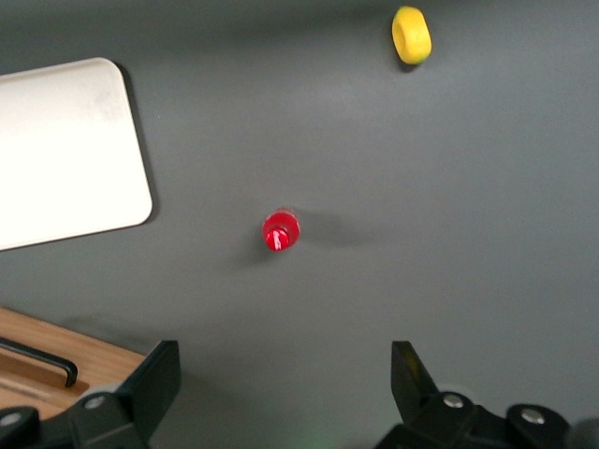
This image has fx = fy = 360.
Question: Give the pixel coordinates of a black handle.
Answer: (x=39, y=354)

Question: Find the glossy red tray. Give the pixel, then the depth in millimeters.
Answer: No glossy red tray in view

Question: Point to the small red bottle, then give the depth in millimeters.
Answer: (x=279, y=230), 445 millimeters

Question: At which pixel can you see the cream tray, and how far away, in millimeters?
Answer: (x=65, y=151), 595 millimeters

